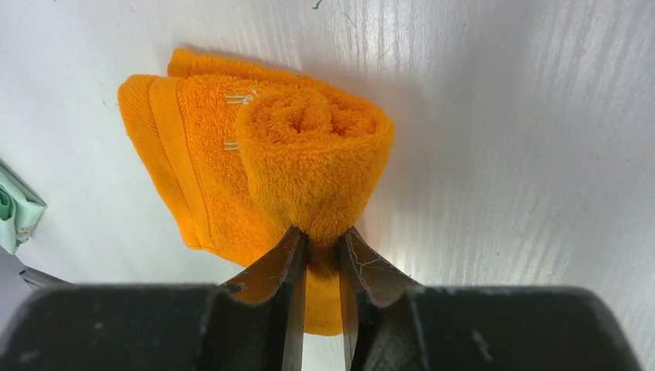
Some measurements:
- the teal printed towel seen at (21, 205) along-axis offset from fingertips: 11.9 centimetres
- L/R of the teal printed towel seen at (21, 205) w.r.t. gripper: left
